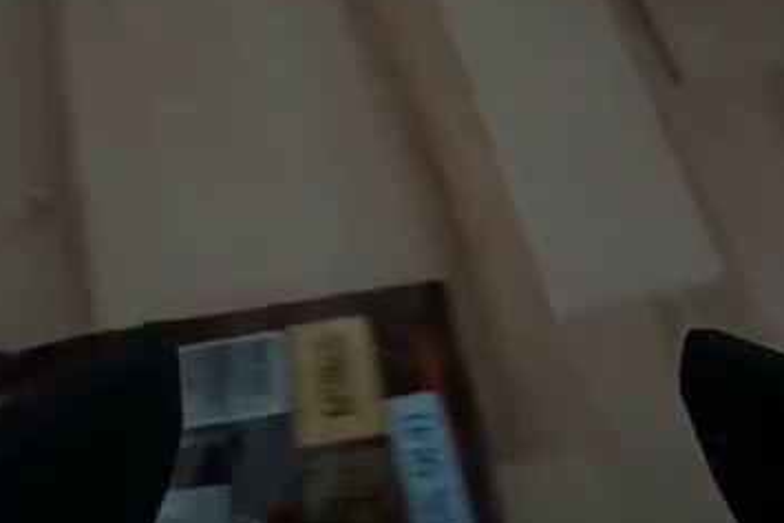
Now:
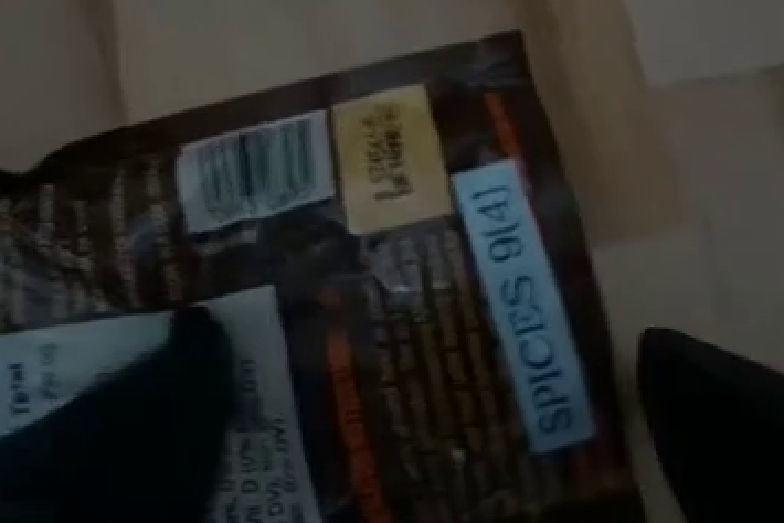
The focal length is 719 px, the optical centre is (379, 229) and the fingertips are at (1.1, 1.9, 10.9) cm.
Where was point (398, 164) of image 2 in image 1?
[341, 387]
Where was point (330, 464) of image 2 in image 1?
out of view
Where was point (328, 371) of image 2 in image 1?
out of view
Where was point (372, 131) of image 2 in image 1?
[320, 355]
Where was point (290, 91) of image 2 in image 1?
[248, 315]
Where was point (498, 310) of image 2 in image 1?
[417, 517]
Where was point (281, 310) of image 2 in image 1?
[234, 508]
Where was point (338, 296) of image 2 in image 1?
[285, 499]
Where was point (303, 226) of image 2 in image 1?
[261, 434]
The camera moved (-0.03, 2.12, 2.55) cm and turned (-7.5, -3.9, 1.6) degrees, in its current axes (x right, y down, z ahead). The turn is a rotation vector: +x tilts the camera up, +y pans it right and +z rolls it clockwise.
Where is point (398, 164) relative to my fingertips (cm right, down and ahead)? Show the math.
Same point in image 1: (341, 387)
Lens distortion: small
With the camera's turn undone = (341, 387) rotated by (7.5, 3.9, -1.6) degrees = (393, 291)
Shift in y = 291 - 164 = 127 px
Pixels from centre = 291 - 229 = 62 px
Depth = (focal length × move down - pixels from centre × move ahead) / shift = (719 × 2.12 - 62 × 2.55) / 127 = (1524.28 - 158.1) / 127 = 1366.18 / 127 = 10.8 cm
Right of the camera = (x - centre x) × depth / focal length = (398 - 379) × 10.8 / 719 = 0.3 cm
Down from the camera = (y - centre y) × depth / focal length = (164 - 229) × 10.8 / 719 = -1.0 cm
From the fingertips = (right, down, depth) - fingertips = (0.3, -1.0, 10.8) - (1.1, 1.9, 10.9) = (-0.8, -2.9, -0.1) cm
Would the fingertips close on that exact spot? no
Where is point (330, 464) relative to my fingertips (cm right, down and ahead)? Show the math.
Same point in image 1: out of view, so can't triangulate
Estimated depth ≈ 10.0 cm
Right of the camera = (x - centre x) × depth / focal length = (330 - 379) × 10.0 / 719 = -0.7 cm
Down from the camera = (y - centre y) × depth / focal length = (464 - 229) × 10.0 / 719 = 3.3 cm
From the fingertips = (right, down, depth) - fingertips = (-0.7, 3.3, 10.0) - (1.1, 1.9, 10.9) = (-1.8, 1.4, -0.9) cm
Would the fingertips close on that exact spot? maybe
